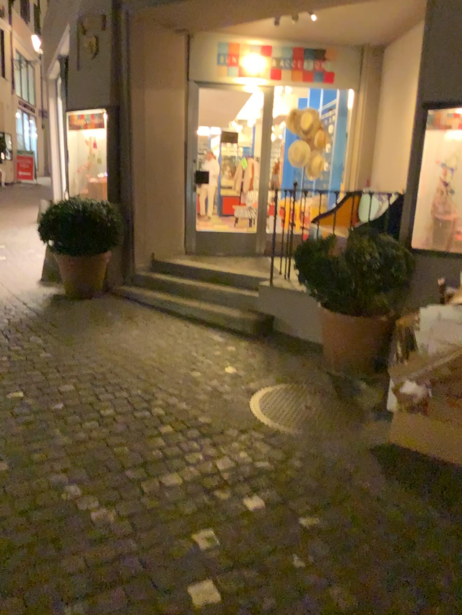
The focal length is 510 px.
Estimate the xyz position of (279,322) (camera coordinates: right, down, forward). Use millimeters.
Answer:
(437, 189, 4535)

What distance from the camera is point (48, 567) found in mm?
1778

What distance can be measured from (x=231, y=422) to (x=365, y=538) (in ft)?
3.44

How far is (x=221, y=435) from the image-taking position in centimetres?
277

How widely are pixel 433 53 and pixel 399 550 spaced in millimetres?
3009

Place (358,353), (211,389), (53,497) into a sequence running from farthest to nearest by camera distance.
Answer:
(358,353) > (211,389) > (53,497)

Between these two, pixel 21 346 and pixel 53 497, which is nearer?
pixel 53 497

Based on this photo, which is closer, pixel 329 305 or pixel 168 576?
pixel 168 576

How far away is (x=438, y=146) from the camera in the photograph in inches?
139

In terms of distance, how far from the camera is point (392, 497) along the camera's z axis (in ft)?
7.60

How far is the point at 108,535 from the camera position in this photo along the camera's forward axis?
1.94 meters

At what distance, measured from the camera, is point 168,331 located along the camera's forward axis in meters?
4.39

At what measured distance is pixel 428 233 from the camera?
3639 millimetres

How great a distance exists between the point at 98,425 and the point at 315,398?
1387 millimetres

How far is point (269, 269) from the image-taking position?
472cm

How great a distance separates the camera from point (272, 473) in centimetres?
243

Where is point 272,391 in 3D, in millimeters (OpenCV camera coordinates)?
(278, 604, 3375)

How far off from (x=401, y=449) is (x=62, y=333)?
265 centimetres

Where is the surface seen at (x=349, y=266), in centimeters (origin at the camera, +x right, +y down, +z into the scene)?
(87, -25, 371)

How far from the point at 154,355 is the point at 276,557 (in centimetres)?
218

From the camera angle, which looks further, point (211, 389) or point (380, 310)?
point (380, 310)

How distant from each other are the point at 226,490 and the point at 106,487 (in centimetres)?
53

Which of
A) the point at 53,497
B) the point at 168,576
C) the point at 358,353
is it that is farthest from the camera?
the point at 358,353
